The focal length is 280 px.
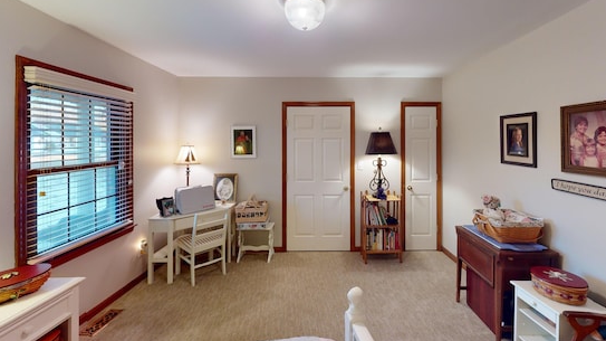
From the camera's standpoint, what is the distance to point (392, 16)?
1.98 metres

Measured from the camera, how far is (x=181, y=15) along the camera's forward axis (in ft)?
6.71

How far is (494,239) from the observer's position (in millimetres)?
2122

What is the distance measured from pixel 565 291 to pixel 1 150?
3.54 metres

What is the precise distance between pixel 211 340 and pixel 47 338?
97 centimetres

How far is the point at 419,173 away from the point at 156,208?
3408 millimetres

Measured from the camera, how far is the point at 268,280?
310 cm

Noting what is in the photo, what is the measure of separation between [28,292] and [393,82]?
3939 millimetres

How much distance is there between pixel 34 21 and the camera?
2.00m

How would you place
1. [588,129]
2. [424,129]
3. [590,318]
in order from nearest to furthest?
[590,318]
[588,129]
[424,129]

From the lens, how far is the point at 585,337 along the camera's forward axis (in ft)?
4.78

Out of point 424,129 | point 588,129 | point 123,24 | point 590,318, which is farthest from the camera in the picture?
point 424,129

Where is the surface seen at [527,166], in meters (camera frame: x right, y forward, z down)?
(1.91, 2.26, -0.04)

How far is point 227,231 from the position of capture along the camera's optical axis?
3.50 metres

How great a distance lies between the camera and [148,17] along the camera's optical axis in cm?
210

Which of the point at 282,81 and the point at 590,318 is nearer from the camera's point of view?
the point at 590,318

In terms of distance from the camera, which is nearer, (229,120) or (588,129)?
(588,129)

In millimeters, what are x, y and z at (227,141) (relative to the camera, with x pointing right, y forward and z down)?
(-1028, 3891, -400)

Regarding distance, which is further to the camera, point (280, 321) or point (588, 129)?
point (280, 321)

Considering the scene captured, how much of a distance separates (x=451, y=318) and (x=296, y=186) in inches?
91.5

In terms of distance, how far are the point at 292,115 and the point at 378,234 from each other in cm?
193

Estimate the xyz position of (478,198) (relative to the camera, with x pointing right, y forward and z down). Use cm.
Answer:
(193, 296, 31)

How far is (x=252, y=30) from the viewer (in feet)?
7.50
